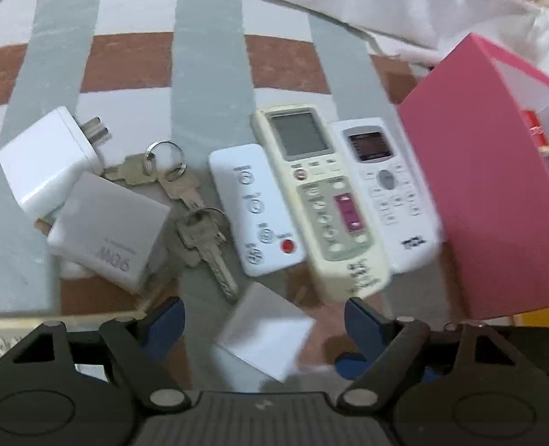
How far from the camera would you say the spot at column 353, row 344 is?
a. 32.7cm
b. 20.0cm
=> b
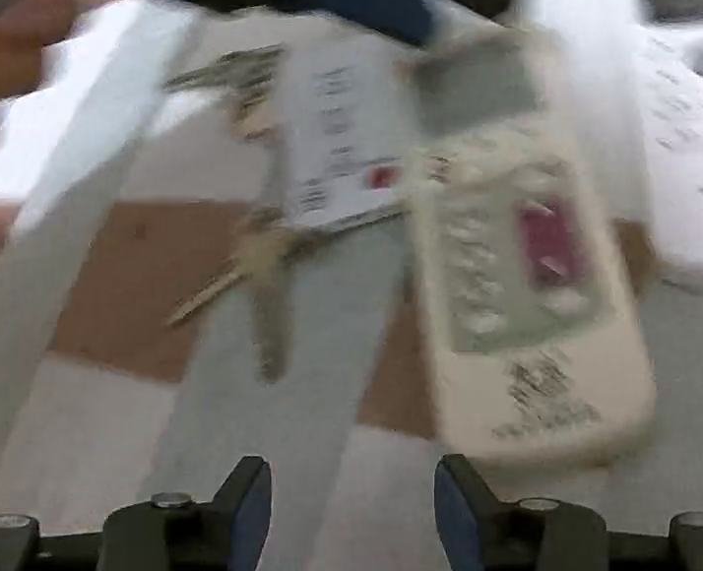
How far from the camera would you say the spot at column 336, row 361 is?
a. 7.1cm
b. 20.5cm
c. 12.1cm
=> b
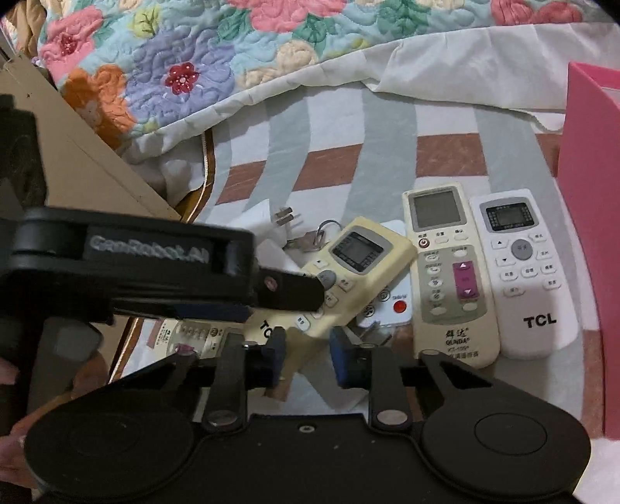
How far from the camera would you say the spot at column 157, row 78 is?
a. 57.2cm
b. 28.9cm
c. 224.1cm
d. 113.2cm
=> b
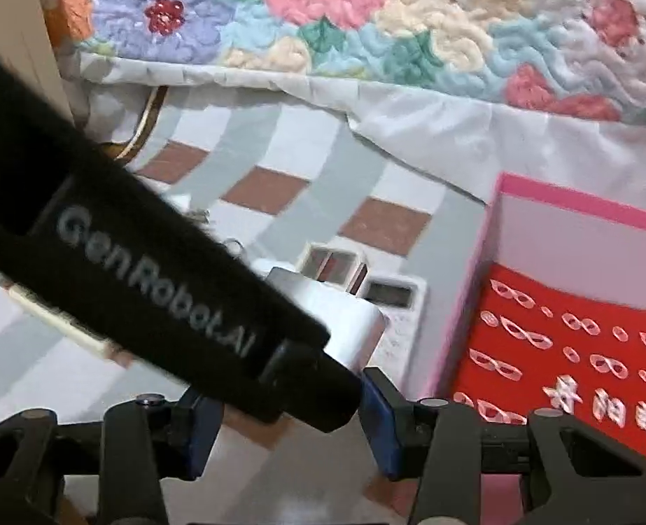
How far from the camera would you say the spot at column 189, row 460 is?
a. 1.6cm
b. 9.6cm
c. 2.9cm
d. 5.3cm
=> b
